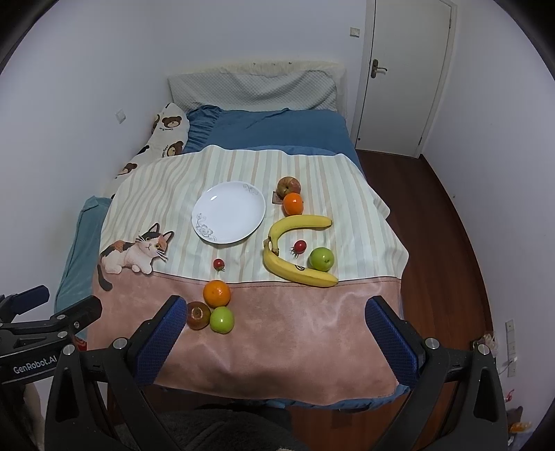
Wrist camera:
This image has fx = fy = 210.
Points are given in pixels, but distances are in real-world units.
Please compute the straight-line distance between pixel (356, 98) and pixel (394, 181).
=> 2.8 feet
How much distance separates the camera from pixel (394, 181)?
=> 5.6 feet
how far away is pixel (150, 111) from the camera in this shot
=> 4.3 feet
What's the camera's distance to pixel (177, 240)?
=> 1.8 feet
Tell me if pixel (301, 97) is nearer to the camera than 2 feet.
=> No
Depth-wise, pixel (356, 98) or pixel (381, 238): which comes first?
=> Pixel (381, 238)
